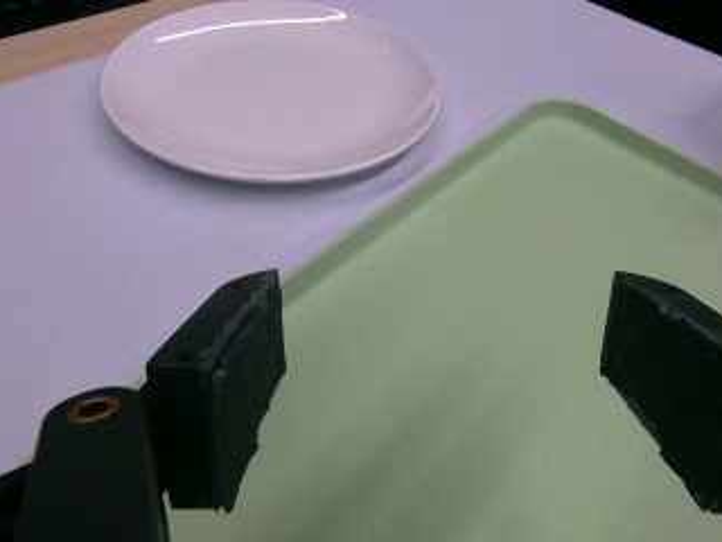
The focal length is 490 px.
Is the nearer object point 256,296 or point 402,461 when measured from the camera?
point 256,296

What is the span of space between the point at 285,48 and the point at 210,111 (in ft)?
0.291

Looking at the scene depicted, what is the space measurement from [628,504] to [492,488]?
2.08 inches

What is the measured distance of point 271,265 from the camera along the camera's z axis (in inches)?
9.53

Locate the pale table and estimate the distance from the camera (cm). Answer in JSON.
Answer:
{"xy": [25, 226], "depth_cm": 24.7}

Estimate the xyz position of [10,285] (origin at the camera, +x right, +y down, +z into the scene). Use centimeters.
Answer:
(-15.2, 0.6, 22.6)

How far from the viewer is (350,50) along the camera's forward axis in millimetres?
359

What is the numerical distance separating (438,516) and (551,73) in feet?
1.133

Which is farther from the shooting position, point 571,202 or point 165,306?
point 571,202

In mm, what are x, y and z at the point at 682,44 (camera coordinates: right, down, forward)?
(303, -214, 435)

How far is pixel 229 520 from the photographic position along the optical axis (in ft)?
0.551

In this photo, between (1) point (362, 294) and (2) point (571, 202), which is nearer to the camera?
(1) point (362, 294)

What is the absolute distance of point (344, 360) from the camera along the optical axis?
0.679 ft

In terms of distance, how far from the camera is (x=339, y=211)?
268mm

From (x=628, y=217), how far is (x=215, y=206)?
233 millimetres

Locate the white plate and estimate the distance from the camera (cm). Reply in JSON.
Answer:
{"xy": [267, 84], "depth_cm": 32.8}

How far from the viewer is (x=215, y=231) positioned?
0.253m

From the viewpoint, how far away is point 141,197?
0.264 m

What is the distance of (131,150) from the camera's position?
28.7cm
